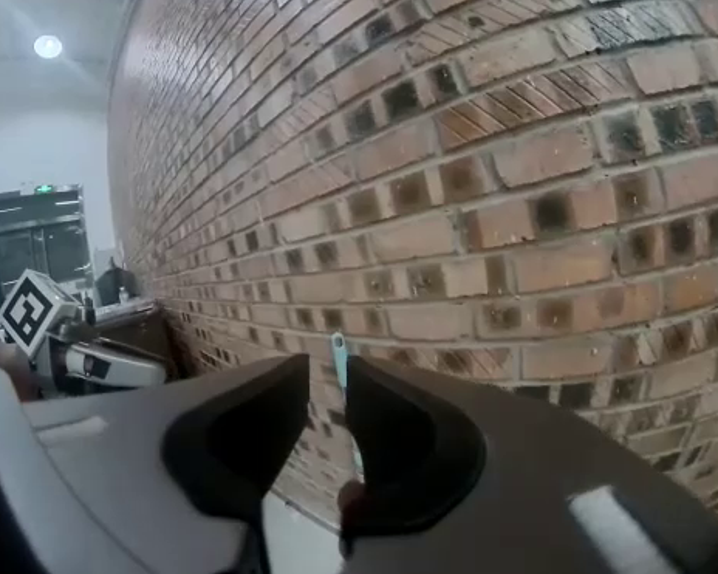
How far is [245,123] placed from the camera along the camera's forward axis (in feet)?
1.302

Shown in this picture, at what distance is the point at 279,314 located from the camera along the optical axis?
514 millimetres

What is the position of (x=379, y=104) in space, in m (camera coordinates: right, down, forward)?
(0.036, -0.247, 0.262)

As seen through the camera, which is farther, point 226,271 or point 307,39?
point 226,271

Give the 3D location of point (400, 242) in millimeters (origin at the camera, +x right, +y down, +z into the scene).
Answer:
(57, -61, 318)

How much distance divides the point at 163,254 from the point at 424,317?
1281 millimetres

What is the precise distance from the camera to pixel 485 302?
0.285 metres

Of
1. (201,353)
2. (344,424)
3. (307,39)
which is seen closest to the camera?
(307,39)

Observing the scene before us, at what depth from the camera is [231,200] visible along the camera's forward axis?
19.55 inches

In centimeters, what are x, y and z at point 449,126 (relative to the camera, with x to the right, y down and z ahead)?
(11.6, -18.8, 23.5)

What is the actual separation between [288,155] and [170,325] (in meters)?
1.430

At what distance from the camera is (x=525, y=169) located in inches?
8.40

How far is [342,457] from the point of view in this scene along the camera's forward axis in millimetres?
560

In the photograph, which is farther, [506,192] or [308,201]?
[308,201]

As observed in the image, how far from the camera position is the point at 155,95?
2.157 ft

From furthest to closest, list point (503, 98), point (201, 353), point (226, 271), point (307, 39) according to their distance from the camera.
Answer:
point (201, 353)
point (226, 271)
point (307, 39)
point (503, 98)

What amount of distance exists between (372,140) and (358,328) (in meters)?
0.300

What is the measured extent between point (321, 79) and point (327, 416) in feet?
2.266

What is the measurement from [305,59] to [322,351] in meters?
0.557

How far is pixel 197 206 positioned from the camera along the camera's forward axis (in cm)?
60.8

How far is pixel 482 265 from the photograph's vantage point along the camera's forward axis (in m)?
0.273

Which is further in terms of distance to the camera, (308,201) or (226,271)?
(226,271)

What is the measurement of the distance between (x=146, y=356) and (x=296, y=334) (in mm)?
308
